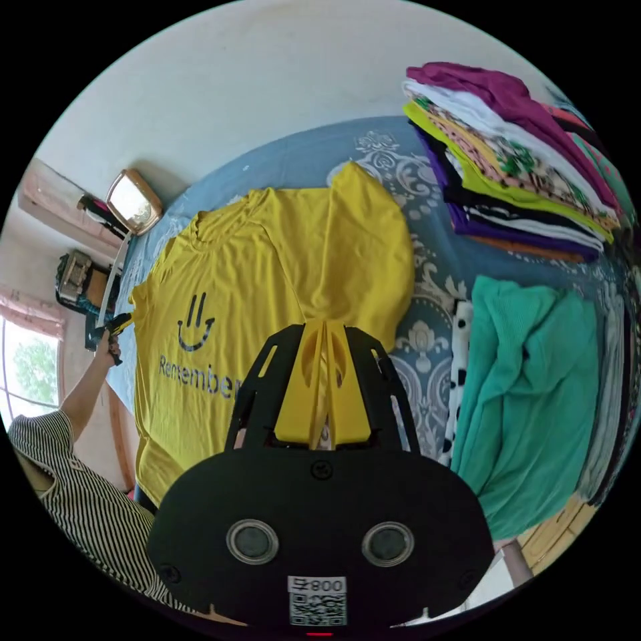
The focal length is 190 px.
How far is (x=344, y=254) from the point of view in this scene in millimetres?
293

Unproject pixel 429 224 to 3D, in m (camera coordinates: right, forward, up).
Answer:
(0.182, 0.265, 0.173)

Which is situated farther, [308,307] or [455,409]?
[308,307]

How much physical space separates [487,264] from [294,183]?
1.483 feet

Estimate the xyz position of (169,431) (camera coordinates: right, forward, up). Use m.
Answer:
(-0.426, 0.359, -0.290)

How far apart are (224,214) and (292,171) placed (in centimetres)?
23.2

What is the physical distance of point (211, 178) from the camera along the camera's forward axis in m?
0.577

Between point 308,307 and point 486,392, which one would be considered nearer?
point 486,392

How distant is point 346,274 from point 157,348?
58.8 cm

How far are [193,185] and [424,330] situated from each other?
1.154 meters

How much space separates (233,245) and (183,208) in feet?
1.862

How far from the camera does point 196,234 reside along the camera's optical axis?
48.1cm

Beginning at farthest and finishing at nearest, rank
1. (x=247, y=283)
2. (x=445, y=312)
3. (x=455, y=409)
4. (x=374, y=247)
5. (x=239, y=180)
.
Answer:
1. (x=239, y=180)
2. (x=247, y=283)
3. (x=374, y=247)
4. (x=445, y=312)
5. (x=455, y=409)

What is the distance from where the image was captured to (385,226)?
27.6cm

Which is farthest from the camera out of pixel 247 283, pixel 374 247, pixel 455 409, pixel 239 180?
pixel 239 180

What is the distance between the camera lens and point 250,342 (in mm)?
326

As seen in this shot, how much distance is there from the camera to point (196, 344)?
14.77 inches

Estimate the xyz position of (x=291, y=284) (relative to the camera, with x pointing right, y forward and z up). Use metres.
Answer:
(-0.056, 0.314, 0.071)

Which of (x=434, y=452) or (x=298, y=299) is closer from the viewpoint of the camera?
(x=434, y=452)

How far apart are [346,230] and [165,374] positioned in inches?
22.97

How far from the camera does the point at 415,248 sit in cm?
26.5

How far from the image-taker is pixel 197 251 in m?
0.460

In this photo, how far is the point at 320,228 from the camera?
330mm
